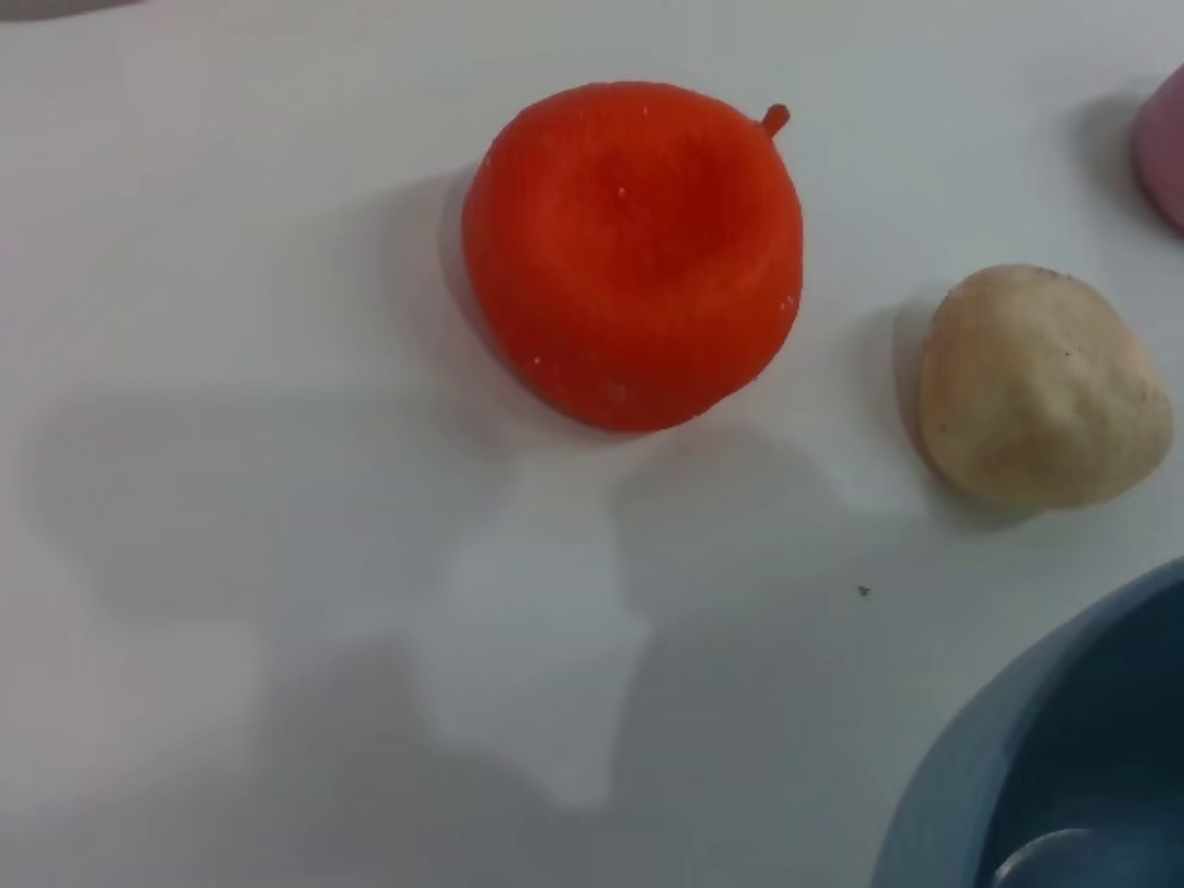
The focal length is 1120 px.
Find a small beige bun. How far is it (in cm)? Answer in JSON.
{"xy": [1040, 391], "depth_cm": 27.7}
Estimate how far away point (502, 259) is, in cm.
25.1
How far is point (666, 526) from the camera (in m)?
0.277
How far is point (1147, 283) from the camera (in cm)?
34.8
